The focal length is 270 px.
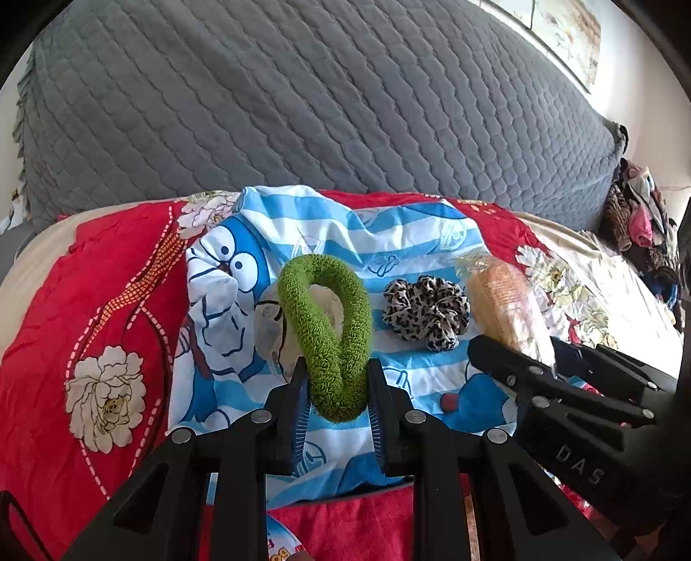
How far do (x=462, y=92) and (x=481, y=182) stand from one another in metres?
0.231

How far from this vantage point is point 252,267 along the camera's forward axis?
0.221 meters

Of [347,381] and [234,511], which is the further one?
[347,381]

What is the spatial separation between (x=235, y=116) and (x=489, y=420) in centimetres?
52.5

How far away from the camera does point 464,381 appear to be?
0.198m

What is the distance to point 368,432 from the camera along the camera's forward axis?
163 millimetres

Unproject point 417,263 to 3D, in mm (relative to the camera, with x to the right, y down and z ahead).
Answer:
(77, -18, 279)

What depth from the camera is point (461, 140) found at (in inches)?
19.61

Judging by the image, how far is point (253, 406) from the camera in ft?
0.513

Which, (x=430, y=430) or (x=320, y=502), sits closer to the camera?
(x=430, y=430)

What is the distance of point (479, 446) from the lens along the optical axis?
0.206 feet

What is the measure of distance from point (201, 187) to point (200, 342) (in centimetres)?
36.6

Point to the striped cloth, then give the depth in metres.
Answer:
(415, 242), 0.254 metres

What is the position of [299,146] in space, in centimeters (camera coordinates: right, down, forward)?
(-7.9, -23.8, 42.7)

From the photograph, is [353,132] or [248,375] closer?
[248,375]

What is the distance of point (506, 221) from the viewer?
1.411 ft

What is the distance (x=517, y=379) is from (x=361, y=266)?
186mm

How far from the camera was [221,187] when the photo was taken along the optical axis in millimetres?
425
